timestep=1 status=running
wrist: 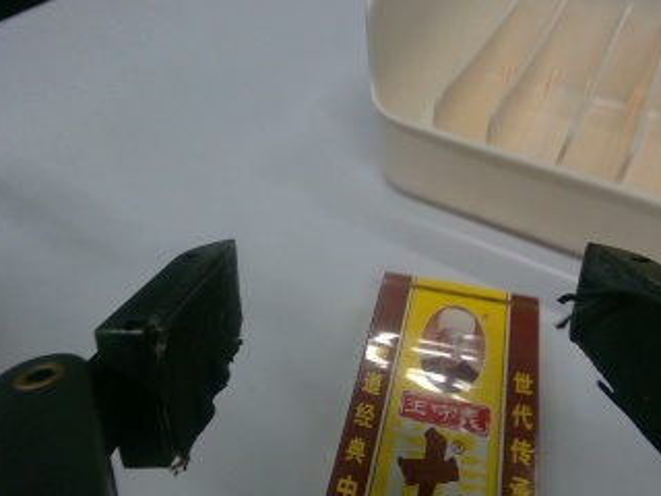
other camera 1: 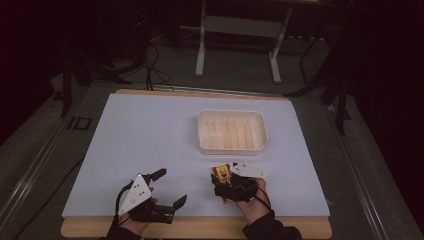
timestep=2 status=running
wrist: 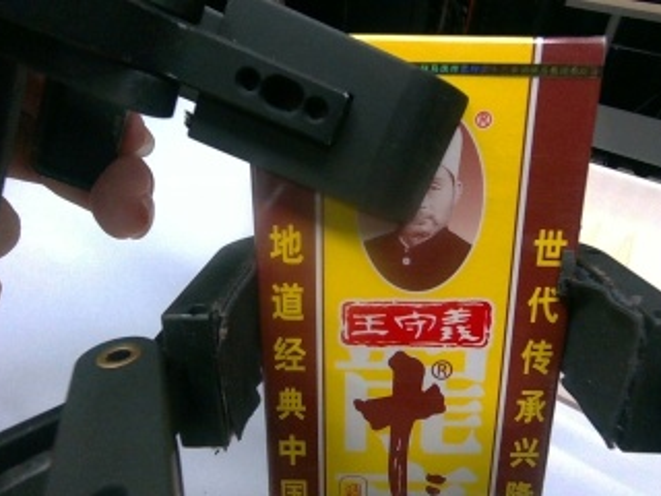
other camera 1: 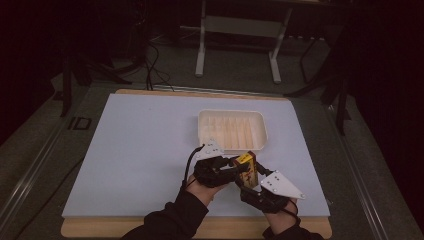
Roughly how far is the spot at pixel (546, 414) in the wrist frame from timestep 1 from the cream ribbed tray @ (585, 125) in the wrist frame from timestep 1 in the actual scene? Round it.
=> About 16 centimeters.
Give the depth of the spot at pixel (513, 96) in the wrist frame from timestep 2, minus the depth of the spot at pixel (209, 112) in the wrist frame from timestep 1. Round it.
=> -23 centimeters.
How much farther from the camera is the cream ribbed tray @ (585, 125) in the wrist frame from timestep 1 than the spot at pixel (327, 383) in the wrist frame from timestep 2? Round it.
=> 15 centimeters.
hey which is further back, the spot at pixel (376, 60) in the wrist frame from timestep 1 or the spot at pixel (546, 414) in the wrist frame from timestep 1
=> The spot at pixel (376, 60) in the wrist frame from timestep 1.
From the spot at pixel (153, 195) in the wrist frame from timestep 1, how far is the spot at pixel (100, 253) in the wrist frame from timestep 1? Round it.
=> About 4 centimeters.
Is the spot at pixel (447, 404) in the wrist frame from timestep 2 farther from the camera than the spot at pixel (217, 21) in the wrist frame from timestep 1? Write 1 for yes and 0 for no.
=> 0
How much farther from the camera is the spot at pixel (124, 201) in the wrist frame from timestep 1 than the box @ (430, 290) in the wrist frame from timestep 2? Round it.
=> 17 centimeters.
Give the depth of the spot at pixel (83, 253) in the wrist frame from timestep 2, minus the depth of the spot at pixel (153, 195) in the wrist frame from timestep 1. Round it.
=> 10 centimeters.
